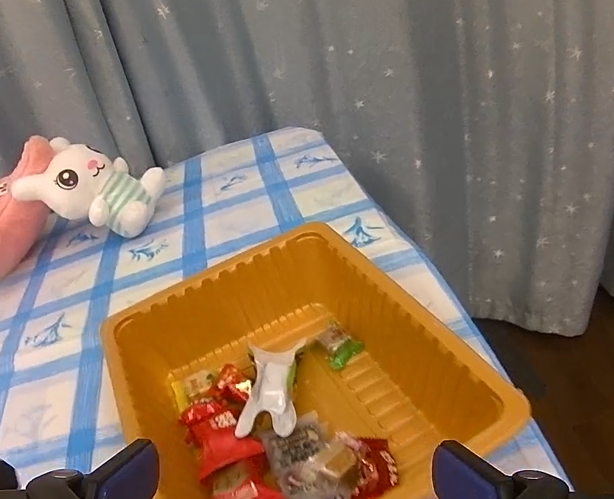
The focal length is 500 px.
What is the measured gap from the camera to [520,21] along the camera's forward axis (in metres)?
0.90

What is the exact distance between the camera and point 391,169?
3.221ft

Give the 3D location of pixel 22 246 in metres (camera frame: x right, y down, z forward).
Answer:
(-0.407, -0.016, 0.650)

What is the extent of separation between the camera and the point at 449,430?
30.9 centimetres

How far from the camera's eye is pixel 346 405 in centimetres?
36.1

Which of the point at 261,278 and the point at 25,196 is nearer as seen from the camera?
the point at 261,278

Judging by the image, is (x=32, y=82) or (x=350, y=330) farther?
(x=32, y=82)

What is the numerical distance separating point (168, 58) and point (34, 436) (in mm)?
609

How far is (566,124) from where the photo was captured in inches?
38.62

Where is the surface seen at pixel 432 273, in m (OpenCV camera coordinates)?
(0.117, 0.021, 0.461)

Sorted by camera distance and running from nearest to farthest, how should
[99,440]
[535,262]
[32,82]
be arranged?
1. [99,440]
2. [32,82]
3. [535,262]

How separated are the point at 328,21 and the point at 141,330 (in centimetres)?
65.7

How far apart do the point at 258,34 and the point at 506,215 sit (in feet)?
2.36

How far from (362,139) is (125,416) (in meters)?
0.76

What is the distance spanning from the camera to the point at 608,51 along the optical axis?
2.815 feet

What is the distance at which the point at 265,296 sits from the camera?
446mm

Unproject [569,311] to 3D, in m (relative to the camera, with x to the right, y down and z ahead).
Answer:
(0.709, 0.145, 1.232)

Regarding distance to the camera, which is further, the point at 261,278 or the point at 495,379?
the point at 261,278

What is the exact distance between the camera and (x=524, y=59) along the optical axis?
940 mm

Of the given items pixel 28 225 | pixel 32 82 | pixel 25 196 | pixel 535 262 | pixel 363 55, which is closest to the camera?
pixel 25 196

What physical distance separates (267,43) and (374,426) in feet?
2.33

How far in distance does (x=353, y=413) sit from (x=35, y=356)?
35.8cm

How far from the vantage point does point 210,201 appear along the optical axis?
2.238 ft
